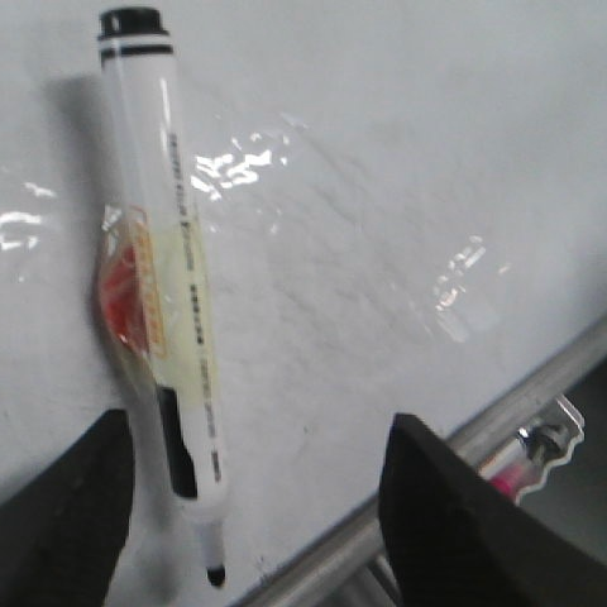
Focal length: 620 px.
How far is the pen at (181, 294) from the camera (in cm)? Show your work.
Physical size ≈ 1.5 cm
Opposite edges: (141, 301), (208, 291)
Size in pixels = √((208 - 141)² + (301 - 291)²) = 68 px
Distance = focal length × physical size / size in pixels = 620 × 1.5 / 68 = 13.7 cm
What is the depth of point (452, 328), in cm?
26.2
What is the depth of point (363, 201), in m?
0.22
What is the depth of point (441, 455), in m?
0.10
